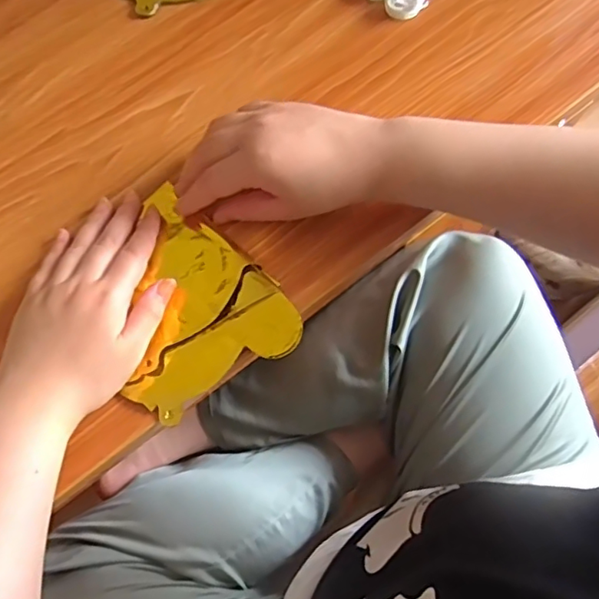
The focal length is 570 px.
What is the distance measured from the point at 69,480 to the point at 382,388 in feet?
1.01

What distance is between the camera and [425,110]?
0.47m

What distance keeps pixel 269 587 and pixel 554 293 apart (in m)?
0.59

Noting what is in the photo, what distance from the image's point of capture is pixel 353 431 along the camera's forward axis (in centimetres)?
62.4

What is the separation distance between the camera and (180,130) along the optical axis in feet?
1.48

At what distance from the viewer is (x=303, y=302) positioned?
0.43m

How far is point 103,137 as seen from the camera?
44.6 cm

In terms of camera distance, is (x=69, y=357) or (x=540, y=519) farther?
(x=69, y=357)

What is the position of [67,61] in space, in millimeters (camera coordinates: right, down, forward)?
(-192, -196, 467)

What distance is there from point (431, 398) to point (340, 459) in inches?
4.90

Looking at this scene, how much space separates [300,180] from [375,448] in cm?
34.6

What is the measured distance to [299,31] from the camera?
0.48m

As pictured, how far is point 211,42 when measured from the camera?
1.548 ft

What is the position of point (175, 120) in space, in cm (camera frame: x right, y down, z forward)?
(-9.9, -14.2, 45.3)

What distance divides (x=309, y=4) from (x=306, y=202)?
0.21m

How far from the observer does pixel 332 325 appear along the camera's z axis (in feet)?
1.96

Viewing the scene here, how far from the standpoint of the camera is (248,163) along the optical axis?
0.37 metres

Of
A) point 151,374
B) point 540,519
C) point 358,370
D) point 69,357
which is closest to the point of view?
point 540,519

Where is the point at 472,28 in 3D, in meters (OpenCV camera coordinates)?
(0.144, -0.226, 0.482)

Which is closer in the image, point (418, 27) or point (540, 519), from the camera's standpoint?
point (540, 519)

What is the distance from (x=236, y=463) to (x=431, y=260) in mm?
287

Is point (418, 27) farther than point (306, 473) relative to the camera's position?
No

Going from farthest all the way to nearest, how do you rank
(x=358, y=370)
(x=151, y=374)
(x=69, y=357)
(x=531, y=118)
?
(x=358, y=370) > (x=531, y=118) > (x=151, y=374) > (x=69, y=357)
